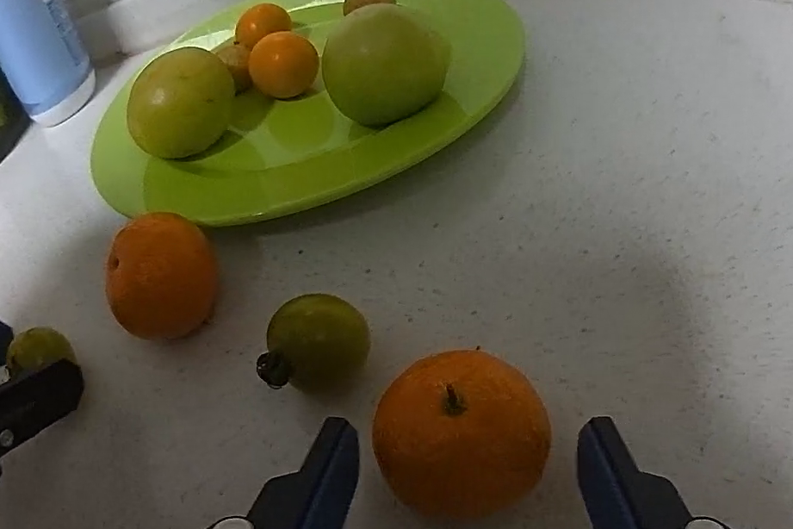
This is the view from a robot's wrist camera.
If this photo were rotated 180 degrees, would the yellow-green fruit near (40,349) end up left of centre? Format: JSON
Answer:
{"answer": "no"}
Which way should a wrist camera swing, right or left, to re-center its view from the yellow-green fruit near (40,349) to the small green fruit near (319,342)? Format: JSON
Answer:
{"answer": "right"}
